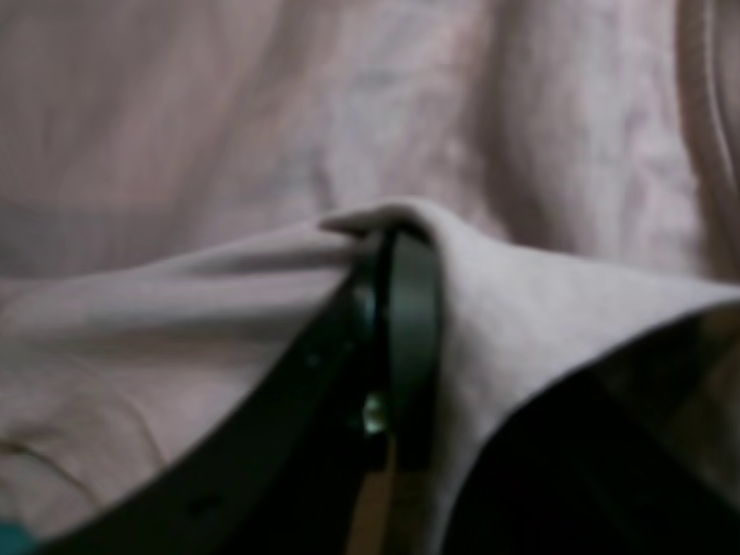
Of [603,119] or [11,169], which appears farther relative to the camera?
[11,169]

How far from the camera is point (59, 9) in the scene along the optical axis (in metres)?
0.207

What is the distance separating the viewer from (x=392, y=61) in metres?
0.167

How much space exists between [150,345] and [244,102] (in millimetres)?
79

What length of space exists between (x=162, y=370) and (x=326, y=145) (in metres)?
0.077

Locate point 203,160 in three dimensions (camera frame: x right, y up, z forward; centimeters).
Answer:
(-5.0, 3.5, 17.9)

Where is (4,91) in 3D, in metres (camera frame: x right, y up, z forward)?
(-0.124, 0.064, 0.208)

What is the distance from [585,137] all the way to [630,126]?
13mm

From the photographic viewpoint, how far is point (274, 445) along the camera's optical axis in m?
0.066

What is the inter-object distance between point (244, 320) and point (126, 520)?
8.4 centimetres

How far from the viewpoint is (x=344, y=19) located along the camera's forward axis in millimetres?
173

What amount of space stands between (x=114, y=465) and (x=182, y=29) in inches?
5.29

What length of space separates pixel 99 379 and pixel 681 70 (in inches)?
6.84

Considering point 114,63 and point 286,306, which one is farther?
point 114,63

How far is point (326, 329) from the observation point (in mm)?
90

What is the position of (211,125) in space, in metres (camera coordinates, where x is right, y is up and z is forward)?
(-0.048, 0.046, 0.180)

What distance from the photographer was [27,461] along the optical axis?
0.154 m

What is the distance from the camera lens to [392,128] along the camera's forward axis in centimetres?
16.4

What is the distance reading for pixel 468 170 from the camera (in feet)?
0.514

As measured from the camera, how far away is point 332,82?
0.558 feet

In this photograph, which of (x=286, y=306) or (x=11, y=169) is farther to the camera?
(x=11, y=169)
